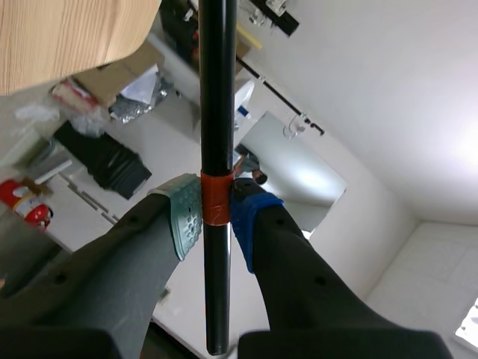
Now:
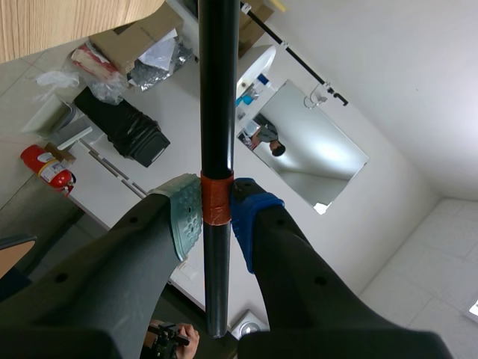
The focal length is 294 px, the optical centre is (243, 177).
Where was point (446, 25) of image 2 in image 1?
[407, 61]
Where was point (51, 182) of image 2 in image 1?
[27, 217]
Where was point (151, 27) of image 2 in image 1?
[133, 63]
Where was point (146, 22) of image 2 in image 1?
[128, 59]
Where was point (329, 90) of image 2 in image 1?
[306, 120]
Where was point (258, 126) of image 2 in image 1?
[240, 156]
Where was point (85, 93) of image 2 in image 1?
[65, 127]
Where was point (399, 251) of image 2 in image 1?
[383, 276]
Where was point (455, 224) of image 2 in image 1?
[435, 246]
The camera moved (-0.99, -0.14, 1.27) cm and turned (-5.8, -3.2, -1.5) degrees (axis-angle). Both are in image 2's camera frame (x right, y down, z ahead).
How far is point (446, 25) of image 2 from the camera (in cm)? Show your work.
In image 1: (407, 61)
Lens distortion: small
Corrected for the turn = (407, 61) rotated by (5.8, 3.2, 1.5) degrees = (441, 25)
Parallax in x = 441 − 446 = -5 px, too small to triangulate
Estimated depth ≈ 122.0 cm
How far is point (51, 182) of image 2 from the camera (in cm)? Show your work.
In image 1: (27, 217)
Lens distortion: small
Corrected for the turn = (27, 217) rotated by (5.8, 3.2, 1.5) degrees = (52, 181)
Parallax in x = 52 − 51 = 1 px, too small to triangulate
Estimated depth ≈ 187.2 cm
